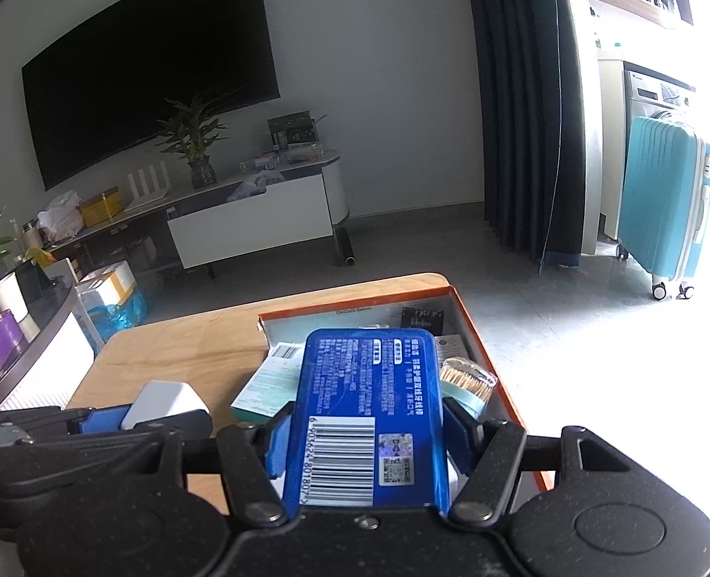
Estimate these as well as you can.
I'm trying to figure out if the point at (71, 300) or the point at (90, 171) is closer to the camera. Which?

the point at (71, 300)

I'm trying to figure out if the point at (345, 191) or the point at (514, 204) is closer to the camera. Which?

the point at (514, 204)

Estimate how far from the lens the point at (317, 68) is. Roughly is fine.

1.3 m

